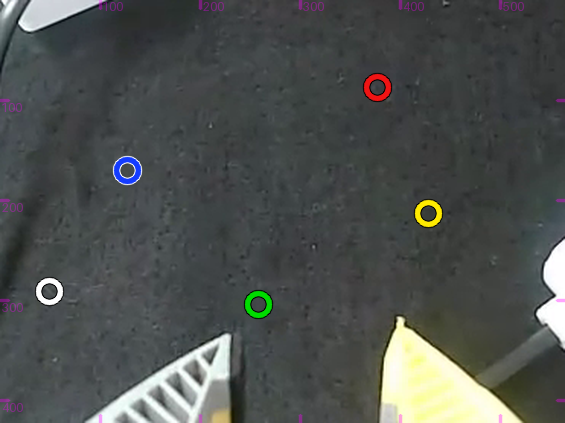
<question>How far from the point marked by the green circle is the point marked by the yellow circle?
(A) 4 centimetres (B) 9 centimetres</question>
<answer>A</answer>
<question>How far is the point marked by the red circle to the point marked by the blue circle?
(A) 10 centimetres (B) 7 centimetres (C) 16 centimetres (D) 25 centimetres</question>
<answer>B</answer>
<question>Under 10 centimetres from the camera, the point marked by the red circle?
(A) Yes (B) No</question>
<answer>B</answer>
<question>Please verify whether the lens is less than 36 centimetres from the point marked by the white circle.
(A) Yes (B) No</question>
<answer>A</answer>
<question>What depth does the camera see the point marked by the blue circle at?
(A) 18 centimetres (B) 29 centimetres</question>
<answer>A</answer>
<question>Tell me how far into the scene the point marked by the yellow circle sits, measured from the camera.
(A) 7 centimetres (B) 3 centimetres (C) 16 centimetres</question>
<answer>C</answer>
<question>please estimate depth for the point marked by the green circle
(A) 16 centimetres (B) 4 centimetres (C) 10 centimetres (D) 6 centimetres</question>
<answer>A</answer>
